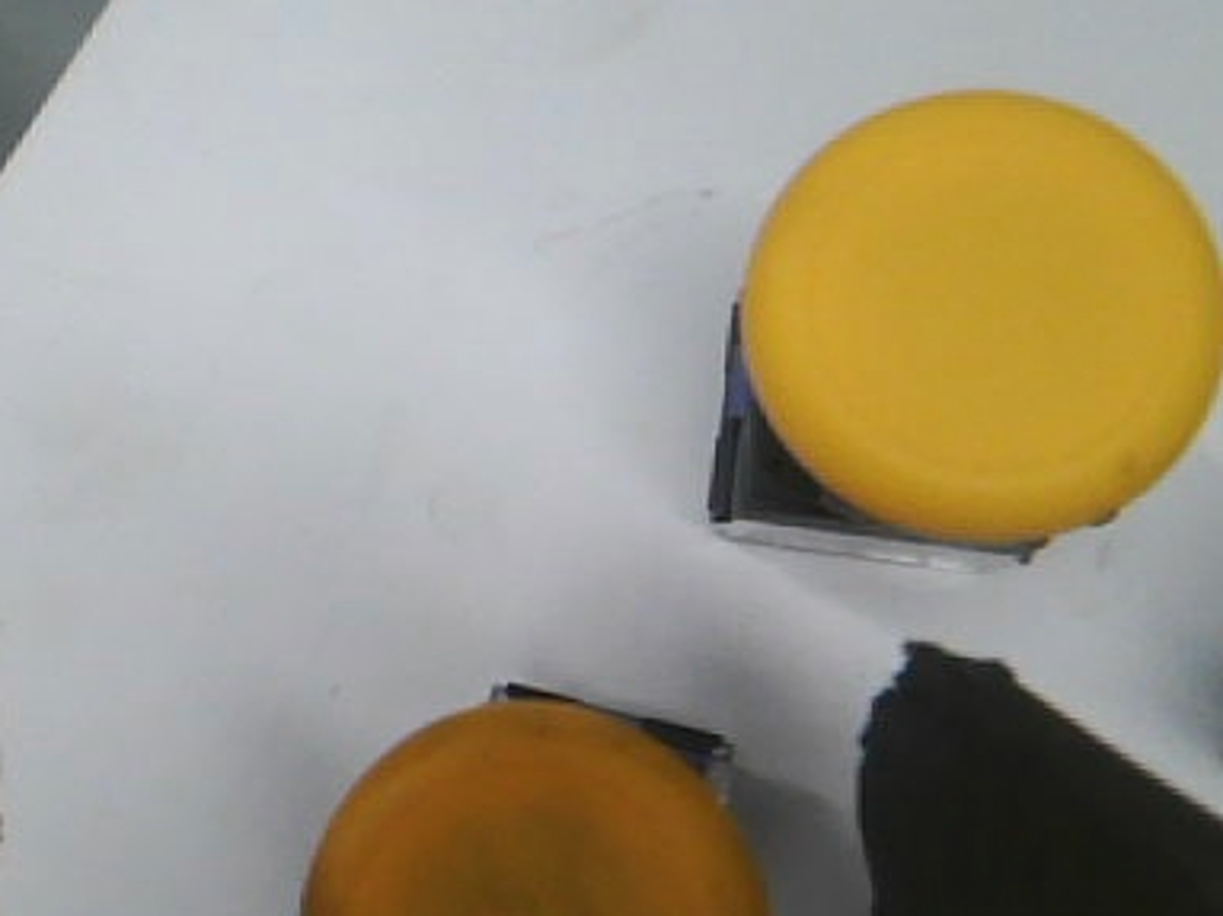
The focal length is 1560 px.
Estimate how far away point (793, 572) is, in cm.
20.2
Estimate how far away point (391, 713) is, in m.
0.204
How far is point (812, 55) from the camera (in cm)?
21.5
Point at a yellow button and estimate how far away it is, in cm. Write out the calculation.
Position in the image: (988, 282)
Edges: (985, 94), (985, 540)
Apparent size = 540 - 94 = 446 px
True size: about 3.8 cm
Depth = focal length * true size / apparent size = 1560 * 3.8 / 446 = 13.3 cm
